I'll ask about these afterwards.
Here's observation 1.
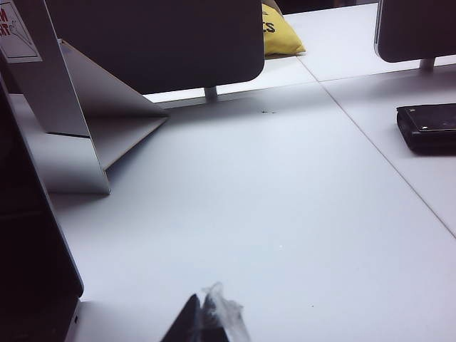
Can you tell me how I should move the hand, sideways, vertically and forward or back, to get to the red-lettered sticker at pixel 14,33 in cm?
Left: 19.4 centimetres, up: 3.4 centimetres and forward: 25.0 centimetres
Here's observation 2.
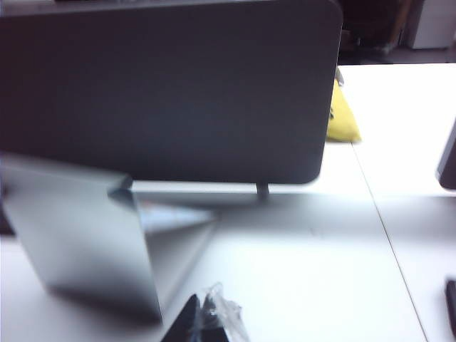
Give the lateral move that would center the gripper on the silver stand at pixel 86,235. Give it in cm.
Left: 15.7 centimetres
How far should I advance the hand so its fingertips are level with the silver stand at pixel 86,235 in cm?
Around 20.5 centimetres
